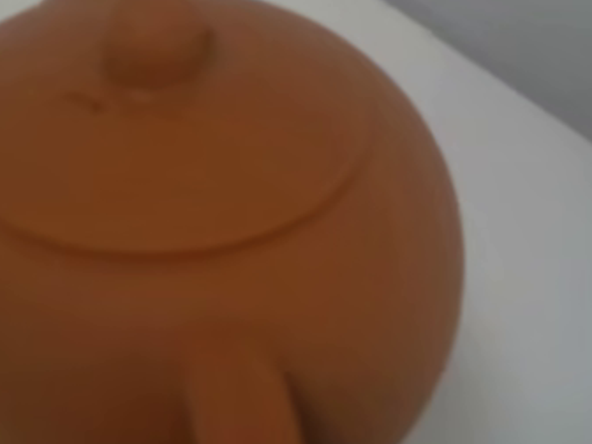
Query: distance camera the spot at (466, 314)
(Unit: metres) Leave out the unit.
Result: 0.333
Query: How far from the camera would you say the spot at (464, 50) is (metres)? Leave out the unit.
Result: 0.426
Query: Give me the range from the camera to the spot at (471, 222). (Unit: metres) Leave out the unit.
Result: 0.355
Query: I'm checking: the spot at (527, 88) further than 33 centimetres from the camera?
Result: yes
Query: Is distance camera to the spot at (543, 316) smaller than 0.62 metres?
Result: yes
